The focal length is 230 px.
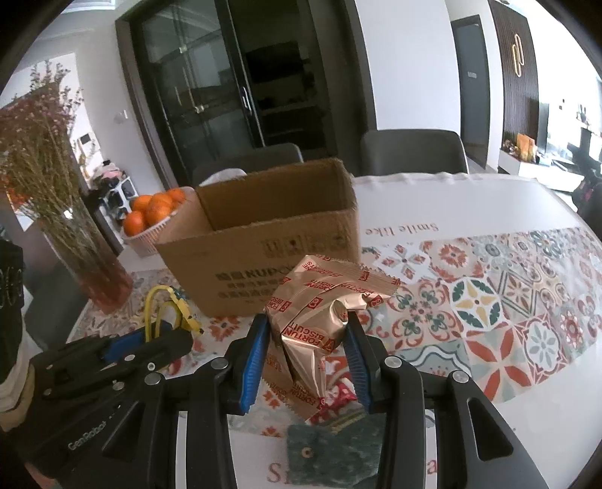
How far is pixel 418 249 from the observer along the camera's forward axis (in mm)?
359

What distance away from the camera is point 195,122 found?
4.255ft

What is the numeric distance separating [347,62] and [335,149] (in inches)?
26.48

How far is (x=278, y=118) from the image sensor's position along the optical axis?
1.458 m

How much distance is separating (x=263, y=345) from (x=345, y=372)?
0.176m

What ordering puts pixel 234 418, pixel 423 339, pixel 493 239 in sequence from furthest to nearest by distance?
pixel 493 239 > pixel 423 339 > pixel 234 418

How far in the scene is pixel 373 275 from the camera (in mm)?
115

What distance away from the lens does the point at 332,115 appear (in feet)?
4.466

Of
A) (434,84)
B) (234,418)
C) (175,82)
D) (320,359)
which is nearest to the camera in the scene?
(320,359)

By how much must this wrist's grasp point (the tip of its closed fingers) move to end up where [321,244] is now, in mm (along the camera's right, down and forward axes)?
(16, -51, 95)

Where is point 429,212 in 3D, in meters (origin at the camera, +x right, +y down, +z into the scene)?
(0.263, -0.098, 0.431)

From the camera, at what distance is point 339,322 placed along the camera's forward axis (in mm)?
103

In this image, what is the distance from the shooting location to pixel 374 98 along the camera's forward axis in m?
1.063

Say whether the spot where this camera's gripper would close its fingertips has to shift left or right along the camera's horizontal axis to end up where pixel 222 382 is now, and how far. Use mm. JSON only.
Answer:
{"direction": "left", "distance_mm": 30}

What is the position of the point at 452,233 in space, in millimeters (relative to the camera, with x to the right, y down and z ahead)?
(278, -48, 371)

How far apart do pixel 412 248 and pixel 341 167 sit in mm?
186

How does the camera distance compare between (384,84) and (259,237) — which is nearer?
(259,237)

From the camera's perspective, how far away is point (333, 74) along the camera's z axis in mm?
1153

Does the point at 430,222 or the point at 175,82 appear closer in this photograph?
the point at 430,222

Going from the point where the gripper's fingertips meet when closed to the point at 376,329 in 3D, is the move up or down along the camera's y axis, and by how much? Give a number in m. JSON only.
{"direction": "down", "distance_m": 0.051}

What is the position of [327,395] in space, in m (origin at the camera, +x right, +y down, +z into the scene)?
(0.023, 0.139, 0.207)

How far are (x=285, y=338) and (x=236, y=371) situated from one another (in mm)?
30

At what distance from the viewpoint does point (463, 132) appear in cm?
244.3

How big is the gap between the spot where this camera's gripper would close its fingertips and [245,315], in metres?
0.213

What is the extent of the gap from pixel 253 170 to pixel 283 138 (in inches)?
44.68

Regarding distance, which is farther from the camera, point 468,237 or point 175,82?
point 175,82

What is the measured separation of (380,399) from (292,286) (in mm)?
76
